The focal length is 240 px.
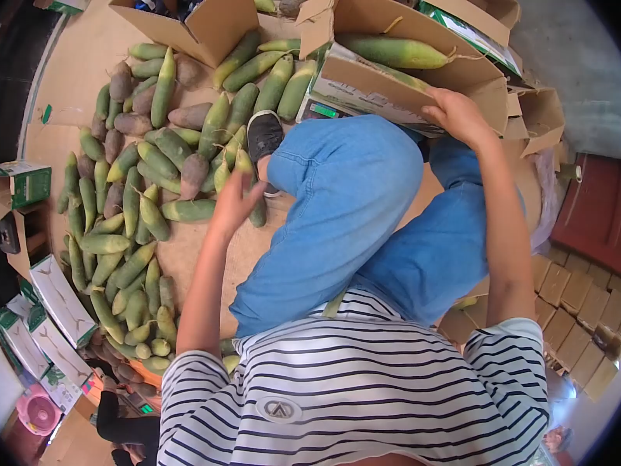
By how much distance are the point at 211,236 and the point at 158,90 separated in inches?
19.85

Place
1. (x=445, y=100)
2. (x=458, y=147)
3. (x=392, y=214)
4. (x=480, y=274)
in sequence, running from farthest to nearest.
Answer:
(x=458, y=147)
(x=480, y=274)
(x=445, y=100)
(x=392, y=214)

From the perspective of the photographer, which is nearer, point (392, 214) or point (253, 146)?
point (392, 214)

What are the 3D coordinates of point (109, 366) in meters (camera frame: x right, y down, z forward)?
(-1.057, 0.729, 0.770)

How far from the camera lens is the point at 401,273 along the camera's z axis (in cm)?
41.0

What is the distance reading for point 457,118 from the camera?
254mm

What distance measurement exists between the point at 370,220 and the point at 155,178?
0.614m

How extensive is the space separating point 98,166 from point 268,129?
60.9 cm

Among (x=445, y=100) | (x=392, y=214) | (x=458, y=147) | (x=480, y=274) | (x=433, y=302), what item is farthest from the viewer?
(x=458, y=147)

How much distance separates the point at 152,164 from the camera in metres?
0.528

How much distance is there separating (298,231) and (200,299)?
0.591 ft

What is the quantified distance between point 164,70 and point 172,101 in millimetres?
117

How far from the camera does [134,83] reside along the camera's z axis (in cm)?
51.7

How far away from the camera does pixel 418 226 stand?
1.395ft

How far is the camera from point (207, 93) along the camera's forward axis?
560 mm

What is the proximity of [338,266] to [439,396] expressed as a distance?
18.4 cm

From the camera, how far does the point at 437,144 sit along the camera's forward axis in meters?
0.519

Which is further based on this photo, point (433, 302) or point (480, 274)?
point (433, 302)

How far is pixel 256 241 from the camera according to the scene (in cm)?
67.7

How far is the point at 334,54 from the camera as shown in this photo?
0.256m

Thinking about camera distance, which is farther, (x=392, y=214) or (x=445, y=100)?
(x=445, y=100)

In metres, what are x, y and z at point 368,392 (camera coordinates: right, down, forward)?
(0.058, 0.156, 0.190)

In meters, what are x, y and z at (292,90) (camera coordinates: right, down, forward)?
(-0.045, -0.378, 0.553)
